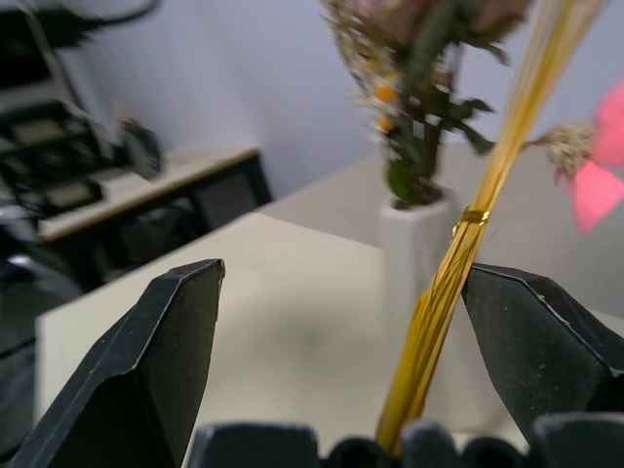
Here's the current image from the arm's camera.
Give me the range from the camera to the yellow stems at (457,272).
9.2 cm
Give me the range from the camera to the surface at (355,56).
19.7 cm
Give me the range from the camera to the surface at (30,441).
5.1 cm
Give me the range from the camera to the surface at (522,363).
7.5 cm
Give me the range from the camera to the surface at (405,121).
19.4 cm
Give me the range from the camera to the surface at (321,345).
34.8 cm
